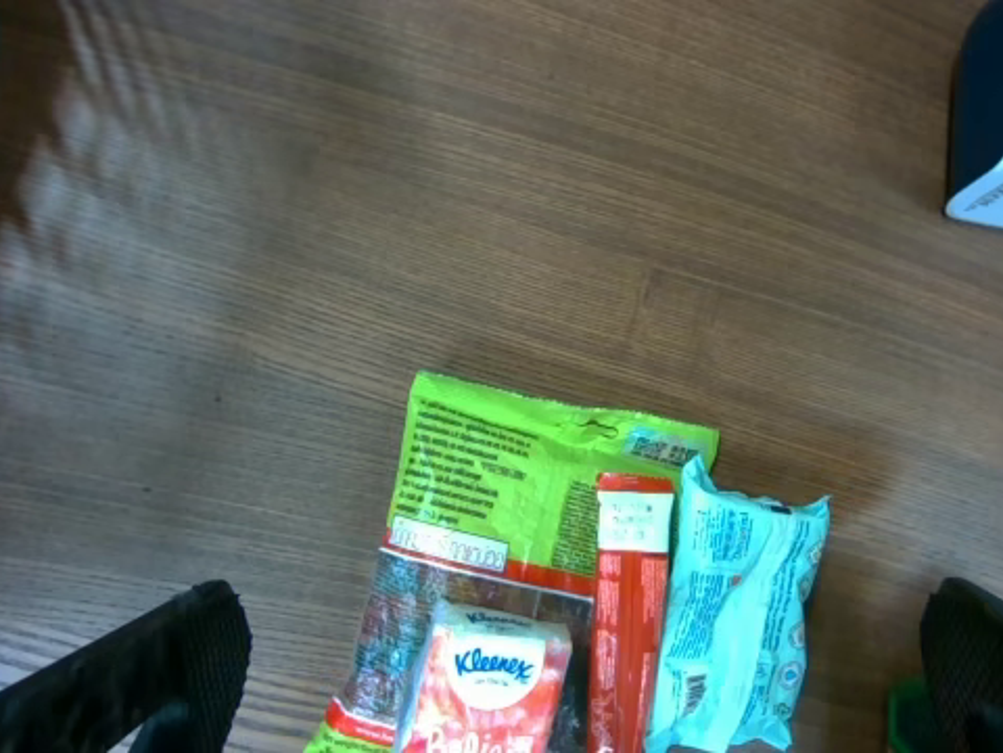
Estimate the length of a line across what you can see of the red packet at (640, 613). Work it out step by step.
Actual size ≈ 2.8 cm
Opposite edges: (597, 612), (664, 615)
Apparent size = √((664 − 597)² + (615 − 612)²) = 67 px
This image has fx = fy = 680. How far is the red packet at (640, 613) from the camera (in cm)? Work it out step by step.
Depth = focal length × actual size ÷ apparent size = 680 × 2.8 ÷ 67 = 28.4 cm
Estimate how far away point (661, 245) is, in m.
0.333
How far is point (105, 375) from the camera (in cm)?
27.4
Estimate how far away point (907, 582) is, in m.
0.347
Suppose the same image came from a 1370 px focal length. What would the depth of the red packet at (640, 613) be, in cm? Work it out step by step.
Depth = focal length × actual size ÷ apparent size = 1370 × 2.8 ÷ 67 = 57.3 cm
